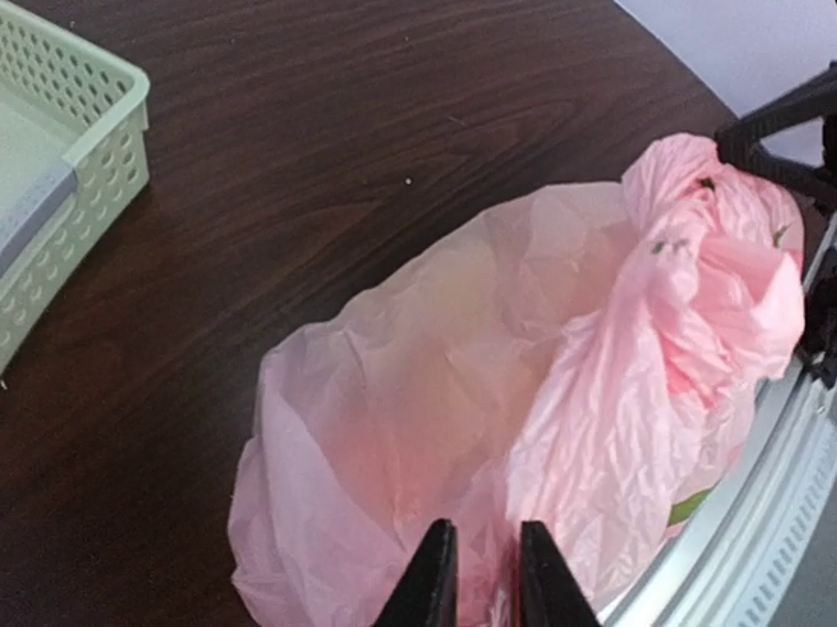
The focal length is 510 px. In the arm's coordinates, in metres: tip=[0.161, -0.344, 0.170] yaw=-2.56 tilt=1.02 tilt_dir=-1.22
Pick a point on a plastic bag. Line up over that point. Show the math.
Plastic bag: at (390, 397)
Spot straight below the gripper: (488, 542)
Gap right in the picture ≈ -0.001 m
Gap up in the picture ≈ 0.071 m
Picture right, in the arm's axes = (cos(yaw), sin(yaw)) = (cos(-2.56), sin(-2.56)) = (-0.836, -0.549)
Picture up, in the arm's axes = (-sin(yaw), cos(yaw)) = (0.549, -0.836)
Move = gap right * picture right + gap up * picture up = -0.001 * (-0.836, -0.549) + 0.071 * (0.549, -0.836) = (0.040, -0.059) m
Goal = tip + move = (0.161, -0.344) + (0.040, -0.059) = (0.201, -0.403) m
Length of the move = sqrt(0.040^2 + (-0.059)^2) = 0.071 m
Lined up before the move (within 0.02 m)? 0.071 >= 0.02, so no
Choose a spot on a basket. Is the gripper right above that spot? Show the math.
Basket: at (66, 124)
Spot straight below the gripper: (488, 542)
Gap right in the picture ≈ -0.247 m
Gap up in the picture ≈ 0.213 m
Picture right, in the arm's axes = (cos(yaw), sin(yaw)) = (cos(-2.56), sin(-2.56)) = (-0.836, -0.549)
Picture up, in the arm's axes = (-sin(yaw), cos(yaw)) = (0.549, -0.836)
Move = gap right * picture right + gap up * picture up = -0.247 * (-0.836, -0.549) + 0.213 * (0.549, -0.836) = (0.323, -0.042) m
Goal = tip + move = (0.161, -0.344) + (0.323, -0.042) = (0.484, -0.386) m
Length of the move = sqrt(0.323^2 + (-0.042)^2) = 0.326 m
Lined up (within 0.02 m)? 0.326 >= 0.02, so no
